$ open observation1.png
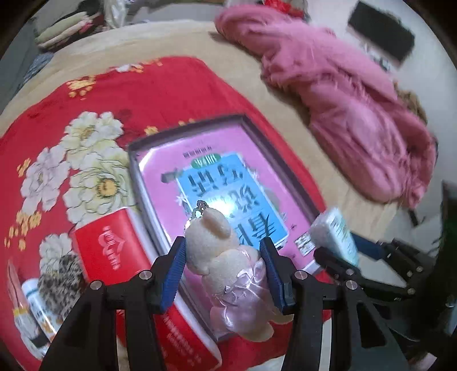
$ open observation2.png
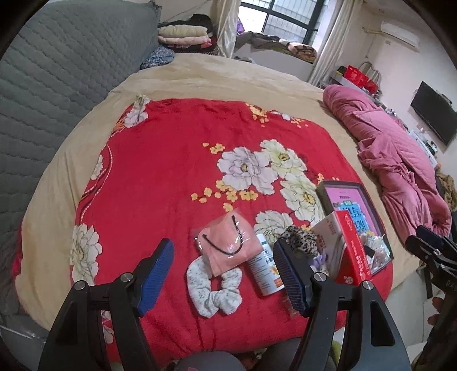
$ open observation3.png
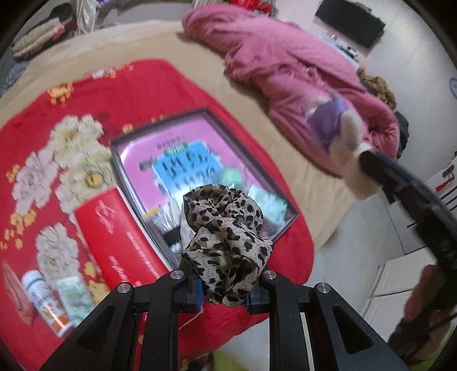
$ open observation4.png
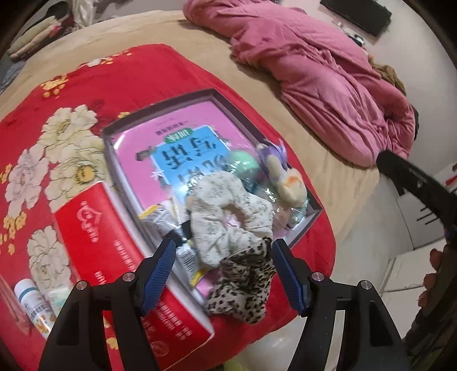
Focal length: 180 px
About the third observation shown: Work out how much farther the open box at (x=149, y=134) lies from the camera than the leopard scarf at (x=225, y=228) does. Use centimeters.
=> 22.5 centimeters.
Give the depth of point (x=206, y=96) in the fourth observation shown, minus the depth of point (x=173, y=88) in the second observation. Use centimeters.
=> -36.4 centimeters.
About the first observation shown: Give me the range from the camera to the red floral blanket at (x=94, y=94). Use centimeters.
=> 30.4 centimeters.
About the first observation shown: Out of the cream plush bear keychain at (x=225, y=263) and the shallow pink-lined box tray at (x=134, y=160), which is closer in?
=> The cream plush bear keychain.
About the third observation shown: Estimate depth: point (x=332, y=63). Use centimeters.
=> 45.7 centimeters.
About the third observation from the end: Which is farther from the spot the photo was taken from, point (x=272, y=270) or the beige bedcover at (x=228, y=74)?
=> The beige bedcover at (x=228, y=74).
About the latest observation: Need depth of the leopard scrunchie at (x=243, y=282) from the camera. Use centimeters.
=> 15.5 centimeters.
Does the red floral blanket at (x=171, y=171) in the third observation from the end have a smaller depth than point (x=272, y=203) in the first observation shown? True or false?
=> False.
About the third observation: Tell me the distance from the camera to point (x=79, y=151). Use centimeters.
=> 26.0 centimeters.
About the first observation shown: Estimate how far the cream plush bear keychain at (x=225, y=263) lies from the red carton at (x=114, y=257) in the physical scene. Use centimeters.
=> 10.0 centimeters.
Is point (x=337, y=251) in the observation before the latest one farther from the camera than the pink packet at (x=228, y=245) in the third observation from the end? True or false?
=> True.
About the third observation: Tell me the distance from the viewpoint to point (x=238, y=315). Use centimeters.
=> 22.5 centimeters.
